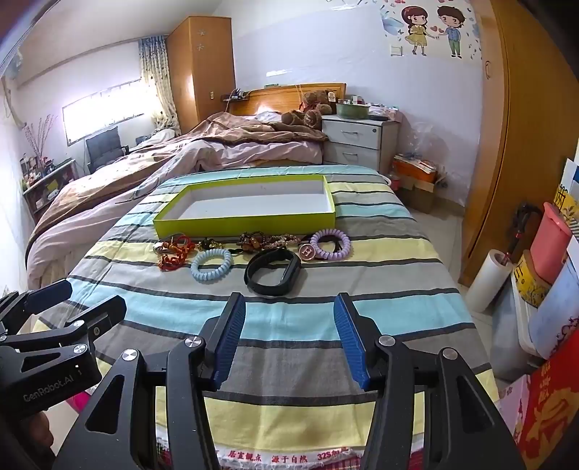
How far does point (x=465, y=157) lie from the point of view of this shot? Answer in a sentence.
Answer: The scene depth at point (x=465, y=157) is 1.094 metres.
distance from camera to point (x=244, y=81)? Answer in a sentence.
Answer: The distance from the camera to point (x=244, y=81) is 2.081 metres.
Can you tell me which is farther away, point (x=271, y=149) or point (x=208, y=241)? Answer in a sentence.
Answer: Of the two, point (x=271, y=149) and point (x=208, y=241), the farther is point (x=271, y=149).
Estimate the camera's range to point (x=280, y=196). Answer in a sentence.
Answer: Point (x=280, y=196) has a depth from the camera of 0.412 metres.
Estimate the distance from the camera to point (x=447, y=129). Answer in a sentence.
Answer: In camera coordinates, point (x=447, y=129) has a depth of 1.093 metres.
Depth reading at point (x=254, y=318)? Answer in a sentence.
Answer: The estimated depth of point (x=254, y=318) from the camera is 0.199 metres.
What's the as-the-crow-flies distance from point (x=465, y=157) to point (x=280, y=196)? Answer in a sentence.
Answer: Between point (x=465, y=157) and point (x=280, y=196), the distance is 1.516 metres.
